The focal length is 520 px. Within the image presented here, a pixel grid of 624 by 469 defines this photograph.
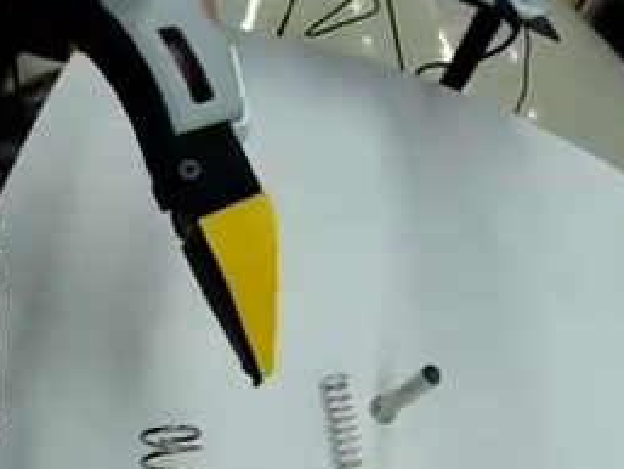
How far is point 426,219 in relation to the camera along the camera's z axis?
40.3 cm

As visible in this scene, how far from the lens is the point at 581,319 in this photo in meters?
0.410

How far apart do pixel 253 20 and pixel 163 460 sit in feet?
6.560

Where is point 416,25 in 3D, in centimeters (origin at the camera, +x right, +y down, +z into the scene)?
(56.5, -103.8, 239.0)

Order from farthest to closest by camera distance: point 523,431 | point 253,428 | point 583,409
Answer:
point 583,409 → point 523,431 → point 253,428

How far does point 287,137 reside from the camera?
1.340 feet

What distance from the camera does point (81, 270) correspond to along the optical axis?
0.284 m

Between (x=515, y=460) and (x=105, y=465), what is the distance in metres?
0.262

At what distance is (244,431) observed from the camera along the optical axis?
0.849 feet

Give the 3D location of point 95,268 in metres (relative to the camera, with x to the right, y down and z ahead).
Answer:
(-0.128, 0.018, 0.288)

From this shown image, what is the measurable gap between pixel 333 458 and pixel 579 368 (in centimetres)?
24.0

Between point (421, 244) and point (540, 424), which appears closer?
point (540, 424)

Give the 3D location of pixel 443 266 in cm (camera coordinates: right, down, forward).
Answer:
(9.9, 2.0, 38.0)

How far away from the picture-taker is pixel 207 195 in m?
0.131

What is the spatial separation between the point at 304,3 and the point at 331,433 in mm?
2186

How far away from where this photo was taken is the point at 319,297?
326 mm

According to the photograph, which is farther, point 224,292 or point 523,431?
point 523,431

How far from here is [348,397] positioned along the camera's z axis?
0.287 metres

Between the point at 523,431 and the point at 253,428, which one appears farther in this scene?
the point at 523,431

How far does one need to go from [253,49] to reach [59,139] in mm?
215

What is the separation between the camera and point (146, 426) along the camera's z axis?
0.242 meters

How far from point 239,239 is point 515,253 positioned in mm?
349

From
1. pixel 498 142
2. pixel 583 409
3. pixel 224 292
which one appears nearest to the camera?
pixel 224 292
